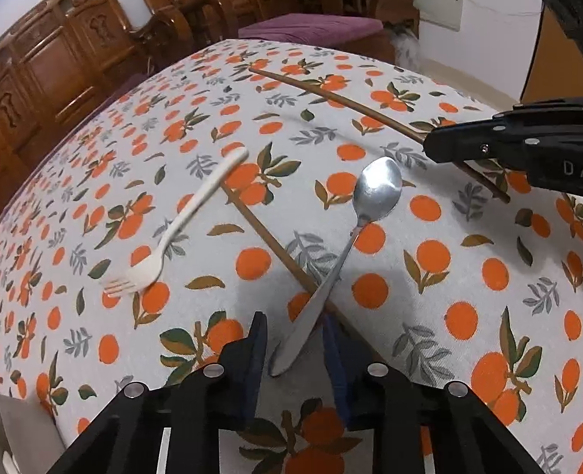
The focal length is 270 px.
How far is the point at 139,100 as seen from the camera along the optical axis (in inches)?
13.83

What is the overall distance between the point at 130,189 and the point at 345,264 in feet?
0.666

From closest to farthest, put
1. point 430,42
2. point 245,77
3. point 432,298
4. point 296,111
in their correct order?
point 432,298, point 296,111, point 245,77, point 430,42

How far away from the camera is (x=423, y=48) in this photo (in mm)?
1186

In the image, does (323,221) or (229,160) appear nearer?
(323,221)

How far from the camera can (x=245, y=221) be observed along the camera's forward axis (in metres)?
0.169

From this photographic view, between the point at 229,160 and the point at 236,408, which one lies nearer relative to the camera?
the point at 236,408

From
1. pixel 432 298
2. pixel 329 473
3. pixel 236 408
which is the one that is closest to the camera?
pixel 236 408

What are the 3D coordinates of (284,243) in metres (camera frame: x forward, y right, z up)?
(0.156, -0.004, -0.004)

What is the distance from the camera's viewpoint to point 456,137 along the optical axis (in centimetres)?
11.4

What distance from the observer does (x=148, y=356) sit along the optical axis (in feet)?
0.424

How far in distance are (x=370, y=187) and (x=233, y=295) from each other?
9.8cm

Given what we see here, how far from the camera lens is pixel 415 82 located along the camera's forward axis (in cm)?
24.9

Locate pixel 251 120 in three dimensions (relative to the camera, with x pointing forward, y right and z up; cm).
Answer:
(23.5, -3.8, 11.0)

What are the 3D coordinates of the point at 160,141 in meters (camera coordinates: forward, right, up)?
(0.249, -0.139, 0.104)

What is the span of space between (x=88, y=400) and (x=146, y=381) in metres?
0.060

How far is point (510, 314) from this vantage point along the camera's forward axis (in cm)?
10.9

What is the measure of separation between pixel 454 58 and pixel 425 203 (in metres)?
1.633

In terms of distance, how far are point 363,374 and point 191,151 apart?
0.225 metres

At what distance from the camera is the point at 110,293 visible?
15.7 cm

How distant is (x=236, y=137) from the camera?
0.731ft

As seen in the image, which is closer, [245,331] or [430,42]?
[245,331]

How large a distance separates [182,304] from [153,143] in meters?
0.195
